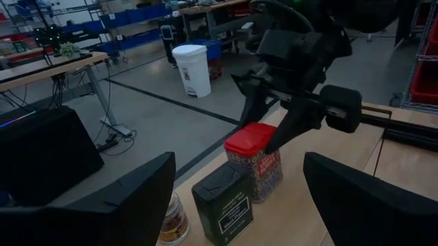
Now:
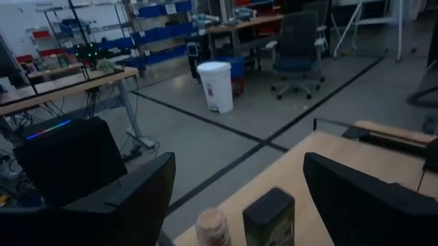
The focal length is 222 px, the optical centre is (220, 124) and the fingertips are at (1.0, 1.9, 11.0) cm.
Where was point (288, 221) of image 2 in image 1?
[243, 195]
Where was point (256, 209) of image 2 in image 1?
[204, 185]
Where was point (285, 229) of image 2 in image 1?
[240, 203]
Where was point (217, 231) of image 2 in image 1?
[170, 211]
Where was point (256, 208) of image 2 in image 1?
[205, 184]
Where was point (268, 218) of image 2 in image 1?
[217, 193]
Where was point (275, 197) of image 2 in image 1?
[226, 171]
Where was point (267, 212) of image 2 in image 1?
[217, 188]
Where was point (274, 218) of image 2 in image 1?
[224, 192]
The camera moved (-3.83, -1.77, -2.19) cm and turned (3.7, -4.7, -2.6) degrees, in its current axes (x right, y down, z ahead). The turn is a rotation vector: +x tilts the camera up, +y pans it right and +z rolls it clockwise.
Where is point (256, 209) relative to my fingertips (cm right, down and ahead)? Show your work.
Same point in image 1: (204, 185)
Lens distortion: small
Without the rotation = (204, 185) rotated by (-3.7, 4.7, 2.6) degrees = (219, 200)
Shift in x = 219 - 256 = -37 px
Pixels from centre = 219 - 220 = -1 px
Depth = (focal length * move right - pixels from centre * move ahead) / shift = (222 * (-3.83) - (-1) * (-2.19)) / (-37) = (-850.26 - 2.19) / (-37) = -852.45 / (-37) = 23.0 cm
Right of the camera = (x - centre x) * depth / focal length = (256 - 220) * 23.0 / 222 = 3.7 cm
Down from the camera = (y - centre y) * depth / focal length = (209 - 124) * 23.0 / 222 = 8.8 cm
Offset = (right, down, depth) - fingertips = (3.7, 8.8, 23.0) - (1.0, 1.9, 11.0) = (2.7, 6.9, 12.0) cm
Between the fingers? no
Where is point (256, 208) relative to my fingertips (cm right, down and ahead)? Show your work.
Same point in image 1: (205, 184)
Lens distortion: small
Without the rotation = (205, 184) rotated by (-3.7, 4.7, 2.6) degrees = (220, 199)
Shift in x = 220 - 256 = -36 px
Pixels from centre = 220 - 220 = 0 px
Depth = (focal length * move right - pixels from centre * move ahead) / shift = (222 * (-3.83) - 0 * (-2.19)) / (-36) = (-850.26 - 0) / (-36) = -850.26 / (-36) = 23.6 cm
Right of the camera = (x - centre x) * depth / focal length = (256 - 220) * 23.6 / 222 = 3.8 cm
Down from the camera = (y - centre y) * depth / focal length = (208 - 124) * 23.6 / 222 = 8.9 cm
Offset = (right, down, depth) - fingertips = (3.8, 8.9, 23.6) - (1.0, 1.9, 11.0) = (2.8, 7.0, 12.6) cm
Between the fingers? no
